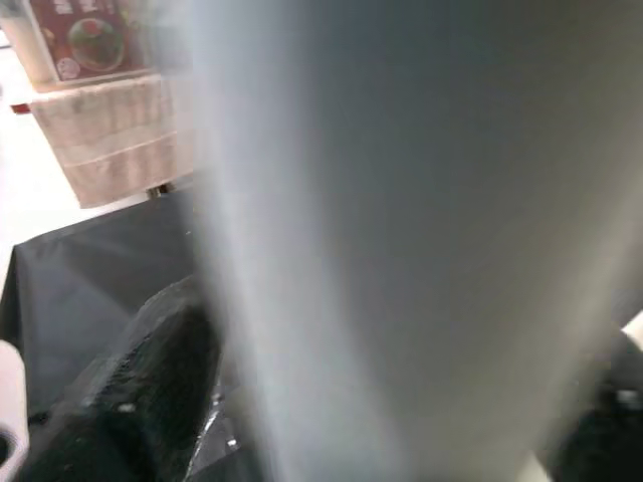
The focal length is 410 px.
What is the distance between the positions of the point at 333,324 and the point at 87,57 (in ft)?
2.970

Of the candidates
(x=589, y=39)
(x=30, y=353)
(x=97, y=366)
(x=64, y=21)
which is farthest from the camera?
(x=64, y=21)

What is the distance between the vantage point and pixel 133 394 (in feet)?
0.194

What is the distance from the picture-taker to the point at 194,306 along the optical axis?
7.5cm

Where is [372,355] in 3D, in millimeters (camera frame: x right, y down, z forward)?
(8, 18, 62)

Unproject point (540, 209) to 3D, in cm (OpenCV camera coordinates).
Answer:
(2.7, -0.3, 5.0)

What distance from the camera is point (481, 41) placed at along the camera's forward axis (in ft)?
0.147

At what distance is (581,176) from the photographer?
0.162ft

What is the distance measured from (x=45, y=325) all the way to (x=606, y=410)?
333 millimetres

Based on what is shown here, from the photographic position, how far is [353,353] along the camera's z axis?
63 millimetres

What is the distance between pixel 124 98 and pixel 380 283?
2.920ft

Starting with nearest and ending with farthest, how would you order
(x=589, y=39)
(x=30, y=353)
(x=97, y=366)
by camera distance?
(x=589, y=39)
(x=97, y=366)
(x=30, y=353)

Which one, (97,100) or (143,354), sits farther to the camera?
(97,100)

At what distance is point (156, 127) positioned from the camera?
0.857m

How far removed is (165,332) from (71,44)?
0.884m

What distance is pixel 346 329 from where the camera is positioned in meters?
0.061

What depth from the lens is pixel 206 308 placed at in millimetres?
76

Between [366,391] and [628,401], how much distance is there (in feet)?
0.124

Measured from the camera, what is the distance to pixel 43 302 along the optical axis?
30.8 centimetres

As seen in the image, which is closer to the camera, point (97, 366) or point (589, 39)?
point (589, 39)

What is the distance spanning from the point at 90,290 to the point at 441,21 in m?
0.341

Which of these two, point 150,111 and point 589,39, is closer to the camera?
point 589,39

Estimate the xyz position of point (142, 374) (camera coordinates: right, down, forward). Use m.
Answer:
(-0.027, 0.021, 0.062)
